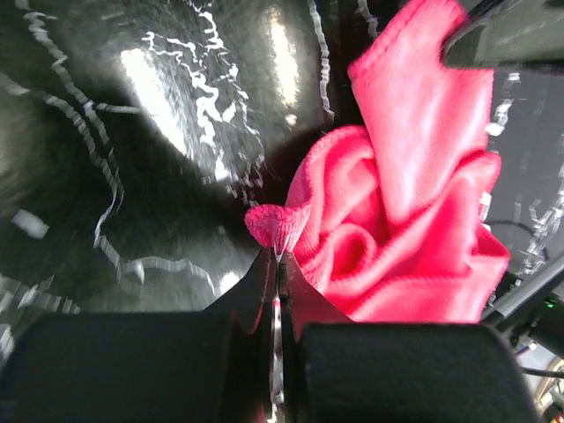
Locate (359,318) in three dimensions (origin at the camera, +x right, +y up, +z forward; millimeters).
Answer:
(41, -55, 183)

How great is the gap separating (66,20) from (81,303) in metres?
0.10

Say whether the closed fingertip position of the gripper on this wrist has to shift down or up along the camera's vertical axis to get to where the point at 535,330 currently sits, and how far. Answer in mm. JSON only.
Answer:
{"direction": "down", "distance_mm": 129}

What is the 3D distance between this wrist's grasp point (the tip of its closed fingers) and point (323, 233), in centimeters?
2.6

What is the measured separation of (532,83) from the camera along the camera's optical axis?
0.745 feet

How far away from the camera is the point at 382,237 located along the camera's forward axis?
18.7 cm

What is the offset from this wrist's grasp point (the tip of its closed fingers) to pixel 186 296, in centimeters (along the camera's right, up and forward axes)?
(-4.3, -1.8, 0.8)

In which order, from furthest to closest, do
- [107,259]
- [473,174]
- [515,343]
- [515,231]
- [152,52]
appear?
1. [515,343]
2. [515,231]
3. [473,174]
4. [107,259]
5. [152,52]

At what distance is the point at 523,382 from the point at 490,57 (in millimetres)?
141

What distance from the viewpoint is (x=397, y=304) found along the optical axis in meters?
0.19

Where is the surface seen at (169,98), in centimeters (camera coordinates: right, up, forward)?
(-3.9, 4.0, 11.8)

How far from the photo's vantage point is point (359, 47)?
0.15 metres

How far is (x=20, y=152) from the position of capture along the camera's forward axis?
0.10 metres

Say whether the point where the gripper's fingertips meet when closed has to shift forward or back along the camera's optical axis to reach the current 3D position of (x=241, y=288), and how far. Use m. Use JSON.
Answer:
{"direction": "back", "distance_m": 0.052}

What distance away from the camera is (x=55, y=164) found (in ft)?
0.36

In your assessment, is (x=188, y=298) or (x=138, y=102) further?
(x=188, y=298)

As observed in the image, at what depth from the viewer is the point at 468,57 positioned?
0.443 ft

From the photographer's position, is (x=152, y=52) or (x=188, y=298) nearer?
(x=152, y=52)

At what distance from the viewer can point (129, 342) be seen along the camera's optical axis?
3.2cm

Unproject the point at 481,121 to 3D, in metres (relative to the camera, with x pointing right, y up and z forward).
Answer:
(0.097, 0.046, 0.167)

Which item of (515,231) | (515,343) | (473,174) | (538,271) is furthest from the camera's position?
(515,343)

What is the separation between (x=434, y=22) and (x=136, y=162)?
4.88 inches

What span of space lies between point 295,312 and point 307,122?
0.311 feet

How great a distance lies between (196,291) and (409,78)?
13.2 centimetres

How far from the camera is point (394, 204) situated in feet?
0.57

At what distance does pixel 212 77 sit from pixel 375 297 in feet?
0.44
